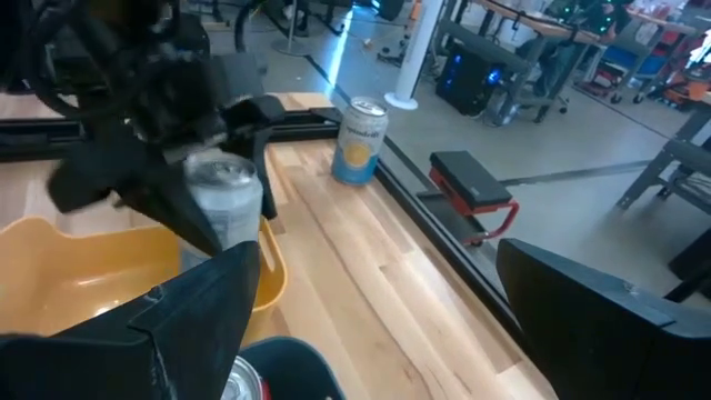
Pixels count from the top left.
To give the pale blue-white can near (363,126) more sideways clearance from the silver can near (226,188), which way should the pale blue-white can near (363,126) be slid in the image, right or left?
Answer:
Right
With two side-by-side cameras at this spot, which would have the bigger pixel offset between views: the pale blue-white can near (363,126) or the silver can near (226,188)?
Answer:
The silver can
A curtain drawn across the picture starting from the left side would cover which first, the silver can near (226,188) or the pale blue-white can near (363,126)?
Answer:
The silver can
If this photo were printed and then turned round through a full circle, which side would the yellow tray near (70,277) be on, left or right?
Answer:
Left
